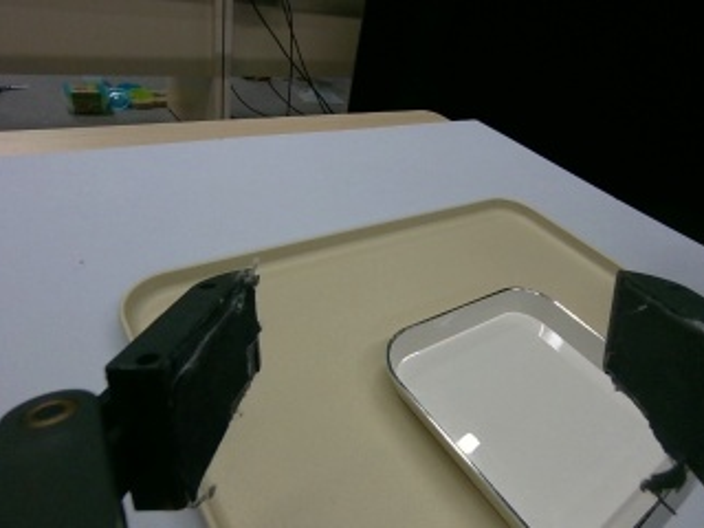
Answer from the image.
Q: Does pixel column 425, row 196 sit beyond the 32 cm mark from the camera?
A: yes
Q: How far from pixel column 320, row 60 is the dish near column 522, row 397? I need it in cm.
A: It comes to 151.3 cm.
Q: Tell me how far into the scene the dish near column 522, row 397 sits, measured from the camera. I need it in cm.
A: It's 28.9 cm away.
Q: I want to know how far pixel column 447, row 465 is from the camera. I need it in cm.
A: 24.6 cm or so.
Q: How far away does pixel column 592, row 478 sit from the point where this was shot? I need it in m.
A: Around 0.249 m.
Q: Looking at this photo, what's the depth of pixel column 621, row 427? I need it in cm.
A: The depth is 28.0 cm.
